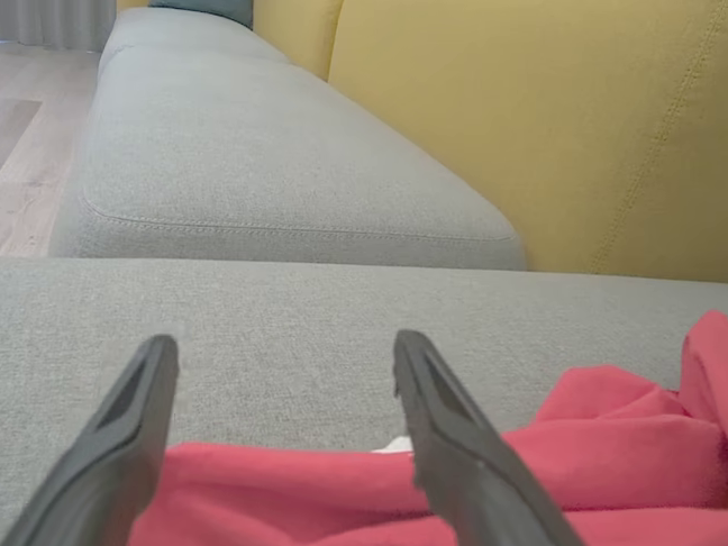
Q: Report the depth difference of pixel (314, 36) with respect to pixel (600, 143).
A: About 96.5 cm
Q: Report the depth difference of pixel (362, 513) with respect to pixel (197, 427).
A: About -6.2 cm
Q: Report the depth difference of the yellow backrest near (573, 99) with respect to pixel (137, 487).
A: About 65.2 cm
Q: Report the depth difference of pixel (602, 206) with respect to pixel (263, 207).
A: About 10.8 cm
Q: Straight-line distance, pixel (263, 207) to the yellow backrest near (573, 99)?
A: About 41.4 cm
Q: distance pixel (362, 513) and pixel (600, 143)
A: About 62.6 cm
